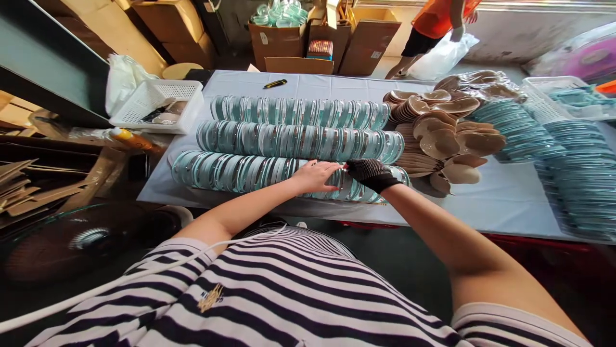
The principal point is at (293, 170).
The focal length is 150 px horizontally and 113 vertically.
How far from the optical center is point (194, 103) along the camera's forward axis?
0.760 m

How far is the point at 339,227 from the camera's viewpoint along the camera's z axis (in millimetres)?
1303

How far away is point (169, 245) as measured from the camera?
206 millimetres

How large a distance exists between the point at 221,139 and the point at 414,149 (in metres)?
0.794

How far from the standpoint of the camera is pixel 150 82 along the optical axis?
0.805m

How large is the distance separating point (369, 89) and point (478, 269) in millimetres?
1141

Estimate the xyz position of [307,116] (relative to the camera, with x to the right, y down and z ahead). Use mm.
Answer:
(51, -264, 558)

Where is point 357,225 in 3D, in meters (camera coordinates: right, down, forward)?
(0.496, 0.564, 1.170)

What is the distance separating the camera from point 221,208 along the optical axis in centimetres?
29.5

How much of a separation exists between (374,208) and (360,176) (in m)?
0.358

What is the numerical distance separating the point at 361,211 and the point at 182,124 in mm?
965

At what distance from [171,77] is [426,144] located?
1659mm

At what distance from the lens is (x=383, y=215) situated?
0.607 meters

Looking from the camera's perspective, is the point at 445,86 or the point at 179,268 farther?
the point at 445,86

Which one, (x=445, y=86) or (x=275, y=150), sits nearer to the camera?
(x=275, y=150)

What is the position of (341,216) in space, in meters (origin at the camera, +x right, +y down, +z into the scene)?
(0.189, 0.239, 0.593)

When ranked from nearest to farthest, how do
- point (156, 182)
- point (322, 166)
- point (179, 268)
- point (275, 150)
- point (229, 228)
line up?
point (179, 268), point (229, 228), point (322, 166), point (275, 150), point (156, 182)

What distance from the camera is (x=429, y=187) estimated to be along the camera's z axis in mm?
682

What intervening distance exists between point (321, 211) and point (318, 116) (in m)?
0.468

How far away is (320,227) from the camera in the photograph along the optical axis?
4.209 ft

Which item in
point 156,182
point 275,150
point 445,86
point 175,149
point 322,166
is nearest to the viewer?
point 322,166

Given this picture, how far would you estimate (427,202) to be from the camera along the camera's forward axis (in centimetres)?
28.3

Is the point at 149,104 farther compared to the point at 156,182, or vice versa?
the point at 149,104
